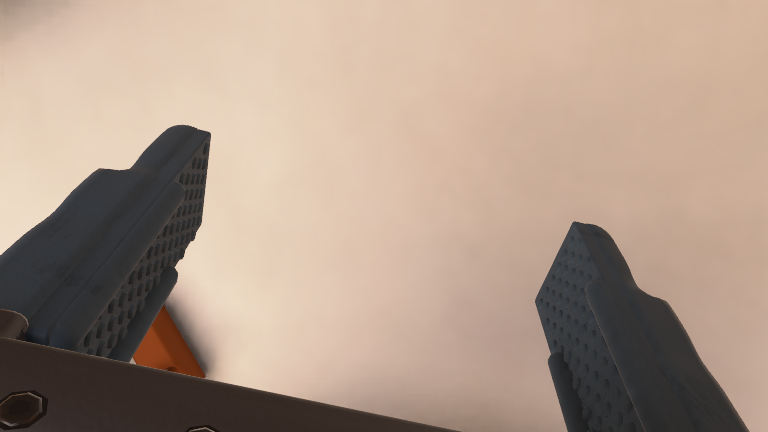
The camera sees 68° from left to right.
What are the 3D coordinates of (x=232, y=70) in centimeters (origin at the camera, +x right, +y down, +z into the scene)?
(-7.1, -6.8, 26.8)

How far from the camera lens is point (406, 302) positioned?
0.30 m

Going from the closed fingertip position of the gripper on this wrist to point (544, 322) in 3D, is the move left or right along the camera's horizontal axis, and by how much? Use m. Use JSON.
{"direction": "right", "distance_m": 0.042}

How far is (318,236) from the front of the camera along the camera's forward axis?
289 millimetres

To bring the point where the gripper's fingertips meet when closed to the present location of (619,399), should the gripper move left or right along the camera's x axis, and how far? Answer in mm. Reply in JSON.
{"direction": "right", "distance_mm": 45}

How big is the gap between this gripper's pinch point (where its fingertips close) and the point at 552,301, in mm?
49

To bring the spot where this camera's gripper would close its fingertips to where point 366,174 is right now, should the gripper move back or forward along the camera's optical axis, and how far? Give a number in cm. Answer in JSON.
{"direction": "forward", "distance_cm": 12.4}

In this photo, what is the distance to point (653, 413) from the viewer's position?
0.314 ft

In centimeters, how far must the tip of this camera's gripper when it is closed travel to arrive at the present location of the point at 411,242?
13.4

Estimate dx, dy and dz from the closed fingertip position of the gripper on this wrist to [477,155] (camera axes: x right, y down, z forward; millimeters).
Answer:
(44, -30, 117)

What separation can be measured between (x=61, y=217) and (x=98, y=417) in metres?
0.05

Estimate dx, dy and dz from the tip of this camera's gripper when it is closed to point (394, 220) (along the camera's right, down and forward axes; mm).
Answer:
(5, 1, 130)

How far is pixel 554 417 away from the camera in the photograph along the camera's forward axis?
309 millimetres

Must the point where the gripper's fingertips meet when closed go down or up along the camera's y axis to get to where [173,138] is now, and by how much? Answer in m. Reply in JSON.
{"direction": "up", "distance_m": 0.019}

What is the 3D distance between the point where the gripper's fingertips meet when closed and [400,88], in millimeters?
126

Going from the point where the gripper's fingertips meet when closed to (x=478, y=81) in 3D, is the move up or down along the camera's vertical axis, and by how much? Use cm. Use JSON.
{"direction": "up", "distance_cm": 6.3}

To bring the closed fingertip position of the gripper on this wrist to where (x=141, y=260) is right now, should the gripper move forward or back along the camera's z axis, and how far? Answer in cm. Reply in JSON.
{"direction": "back", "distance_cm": 4.5}

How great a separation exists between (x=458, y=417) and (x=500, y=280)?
84mm

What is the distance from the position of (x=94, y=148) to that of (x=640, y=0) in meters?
0.26

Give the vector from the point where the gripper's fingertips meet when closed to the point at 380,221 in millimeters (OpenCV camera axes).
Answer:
(-2, 1, 130)
